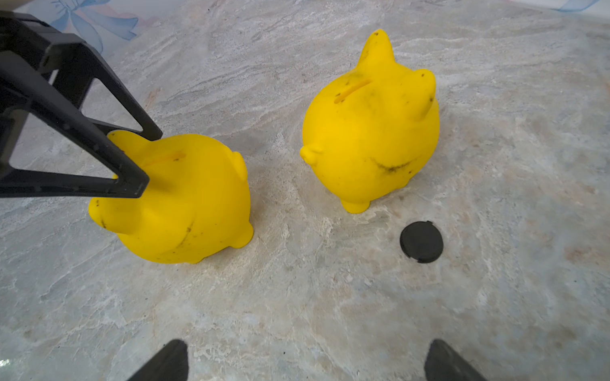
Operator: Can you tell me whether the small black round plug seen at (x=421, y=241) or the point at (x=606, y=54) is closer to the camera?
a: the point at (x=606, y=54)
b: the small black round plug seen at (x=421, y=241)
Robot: b
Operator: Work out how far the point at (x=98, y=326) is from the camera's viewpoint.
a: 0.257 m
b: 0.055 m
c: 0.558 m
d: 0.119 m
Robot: a
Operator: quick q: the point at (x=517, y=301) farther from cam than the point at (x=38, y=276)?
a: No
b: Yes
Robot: a
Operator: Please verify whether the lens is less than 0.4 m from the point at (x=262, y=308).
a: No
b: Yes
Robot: b
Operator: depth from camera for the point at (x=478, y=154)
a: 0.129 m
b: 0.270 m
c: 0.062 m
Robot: b
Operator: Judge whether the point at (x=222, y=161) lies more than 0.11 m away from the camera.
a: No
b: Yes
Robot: b
